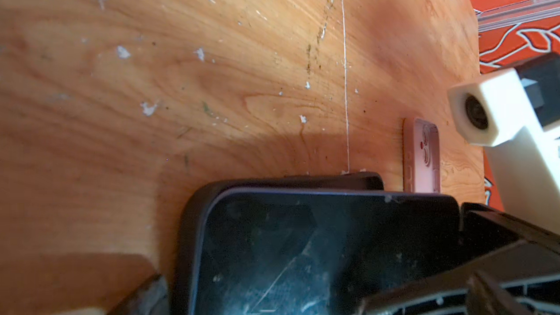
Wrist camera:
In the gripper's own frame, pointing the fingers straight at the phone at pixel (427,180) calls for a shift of 11.9 centimeters to the right and 10.3 centimeters down.
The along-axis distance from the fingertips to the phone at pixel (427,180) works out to 18.4 centimeters.
